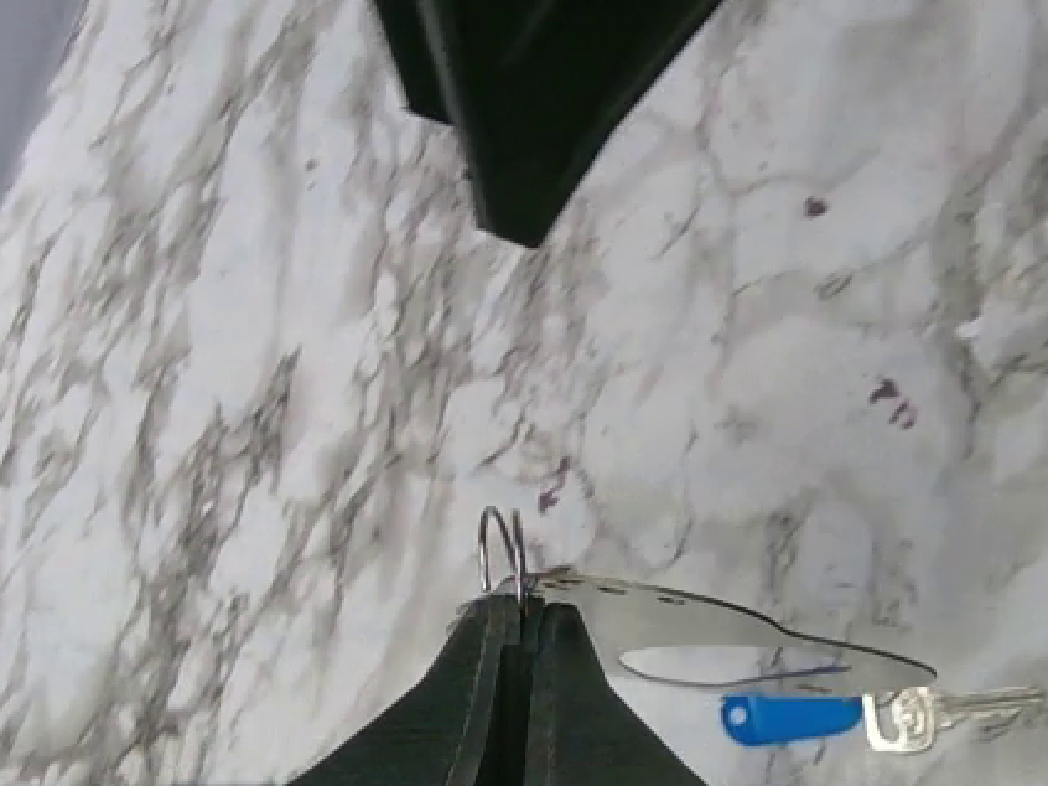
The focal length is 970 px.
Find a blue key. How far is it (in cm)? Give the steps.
Pixel: (754, 722)
Edges: (722, 720), (858, 720)
Size in the image = 858 − 722 = 136 px
Real size ≈ 4.6 cm
Distance from the camera = focal length × real size ÷ size in the image = 970 × 4.6 ÷ 136 = 32.8 cm
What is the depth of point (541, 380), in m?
0.405
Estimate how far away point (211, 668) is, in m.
0.458
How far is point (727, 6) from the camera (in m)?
0.403
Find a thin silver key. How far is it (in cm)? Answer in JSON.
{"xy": [920, 712], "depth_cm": 30.7}
